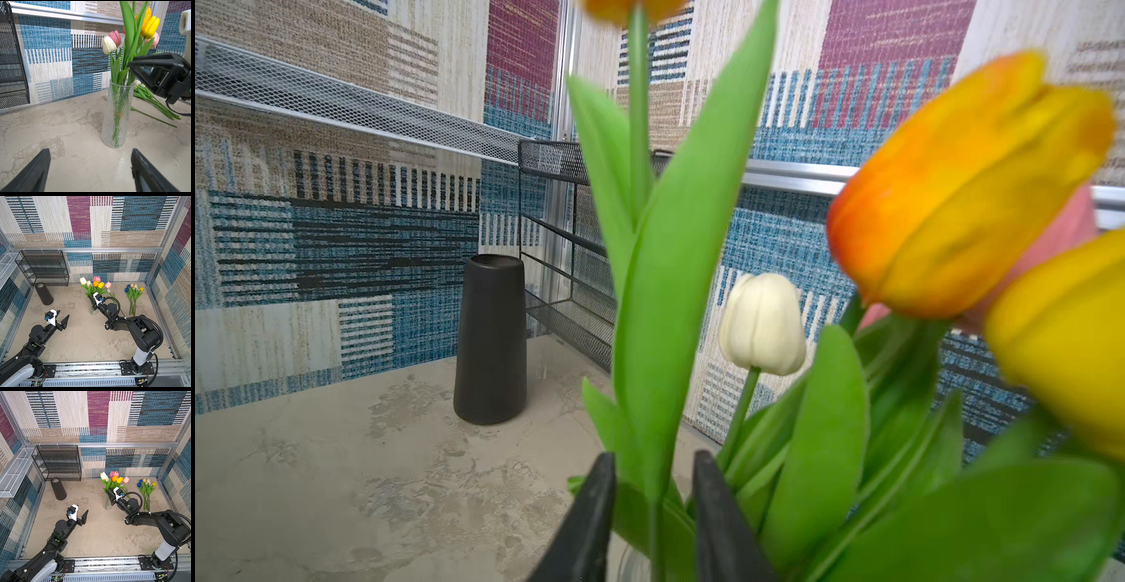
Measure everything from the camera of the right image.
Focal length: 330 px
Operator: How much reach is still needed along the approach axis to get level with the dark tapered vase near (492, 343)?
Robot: 29.8 centimetres
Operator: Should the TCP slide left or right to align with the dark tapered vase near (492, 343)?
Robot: left
